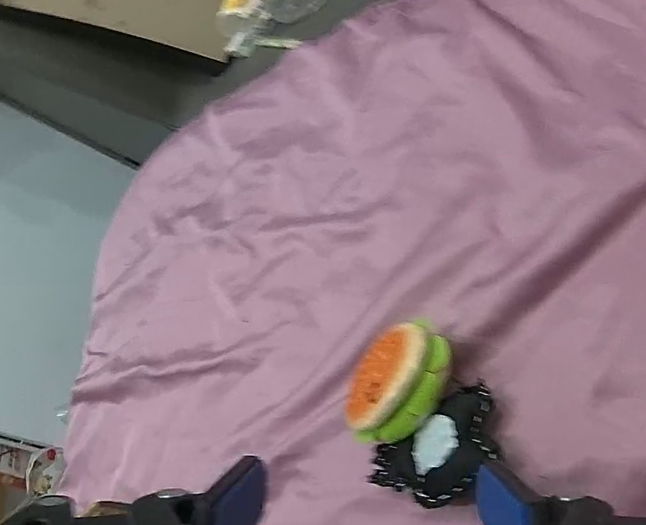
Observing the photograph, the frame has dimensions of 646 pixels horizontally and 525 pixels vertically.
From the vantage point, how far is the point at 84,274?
1537mm

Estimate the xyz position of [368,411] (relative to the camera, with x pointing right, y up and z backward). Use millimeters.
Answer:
(19, -64, -233)

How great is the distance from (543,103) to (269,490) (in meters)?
0.267

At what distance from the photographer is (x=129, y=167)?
67.09 inches

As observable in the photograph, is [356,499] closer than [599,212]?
No

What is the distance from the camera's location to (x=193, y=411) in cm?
41.4

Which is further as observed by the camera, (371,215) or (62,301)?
(62,301)

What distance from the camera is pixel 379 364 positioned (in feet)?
0.783

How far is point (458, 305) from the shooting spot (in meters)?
0.265

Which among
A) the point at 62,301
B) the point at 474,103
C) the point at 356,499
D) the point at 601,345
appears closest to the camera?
the point at 601,345

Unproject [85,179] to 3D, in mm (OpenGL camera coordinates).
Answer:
(-728, 270, -1584)

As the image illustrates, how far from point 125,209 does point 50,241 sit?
96.0 centimetres

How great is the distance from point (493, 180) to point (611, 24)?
119mm

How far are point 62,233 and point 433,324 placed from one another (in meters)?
1.490

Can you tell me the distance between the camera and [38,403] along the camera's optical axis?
53.30 inches

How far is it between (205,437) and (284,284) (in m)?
0.128

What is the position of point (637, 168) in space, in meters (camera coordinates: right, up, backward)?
(0.140, 0.047, -0.220)

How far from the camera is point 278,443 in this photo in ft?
1.042

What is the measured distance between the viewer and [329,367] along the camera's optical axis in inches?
12.27

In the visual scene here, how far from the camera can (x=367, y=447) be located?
268 millimetres

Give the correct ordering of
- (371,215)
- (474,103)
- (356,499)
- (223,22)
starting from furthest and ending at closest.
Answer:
(223,22) > (371,215) > (474,103) > (356,499)

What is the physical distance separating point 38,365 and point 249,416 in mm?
1273

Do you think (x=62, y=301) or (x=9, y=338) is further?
(x=62, y=301)
